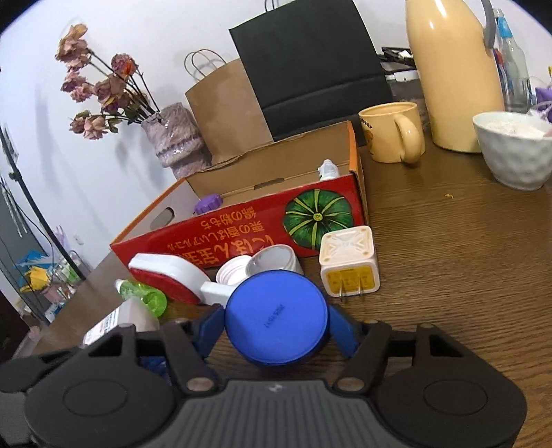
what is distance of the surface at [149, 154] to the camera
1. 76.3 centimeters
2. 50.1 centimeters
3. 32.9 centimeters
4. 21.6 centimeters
1. 76.3 centimeters
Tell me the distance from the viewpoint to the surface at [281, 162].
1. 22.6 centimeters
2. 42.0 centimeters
2. 42.0 centimeters
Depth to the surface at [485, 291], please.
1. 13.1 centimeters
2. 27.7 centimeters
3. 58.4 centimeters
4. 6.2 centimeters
1. 13.1 centimeters
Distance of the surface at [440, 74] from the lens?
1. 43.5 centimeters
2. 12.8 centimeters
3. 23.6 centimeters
3. 23.6 centimeters
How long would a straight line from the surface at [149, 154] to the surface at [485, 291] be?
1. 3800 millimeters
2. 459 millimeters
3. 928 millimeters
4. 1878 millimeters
3. 928 millimeters
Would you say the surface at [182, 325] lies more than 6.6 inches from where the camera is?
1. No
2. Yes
1. No
